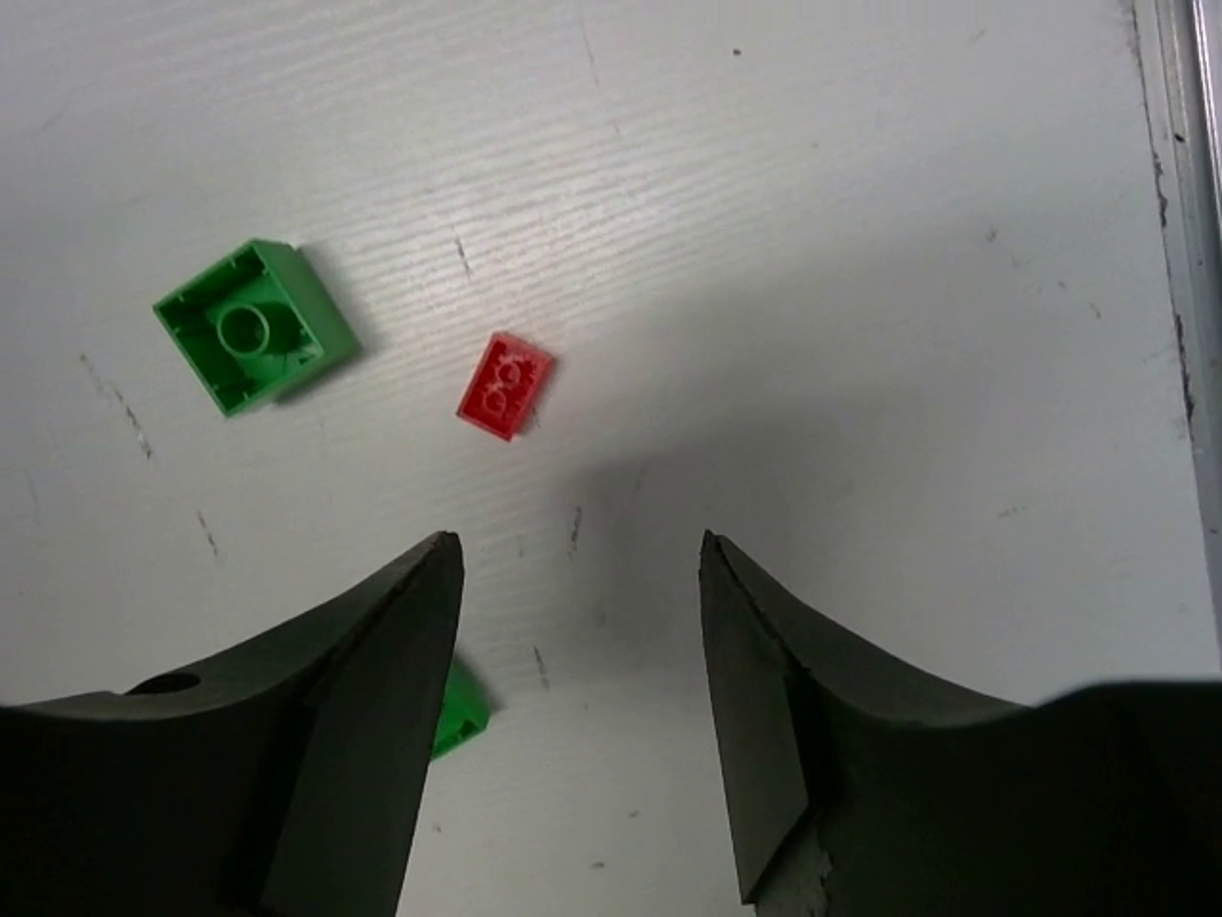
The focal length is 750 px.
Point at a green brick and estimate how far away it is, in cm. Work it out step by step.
Position in the image: (256, 325)
Endpoints: (193, 367), (321, 285)
Size in the image = sqrt((321 - 193)**2 + (367 - 285)**2) = 152 px
Real size ~ 3.7 cm
Distance from the camera = focal length * real size / size in the image = 750 * 3.7 / 152 = 18.3 cm
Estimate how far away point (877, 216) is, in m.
0.188
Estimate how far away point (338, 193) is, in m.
0.192
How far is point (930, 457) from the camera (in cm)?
20.1
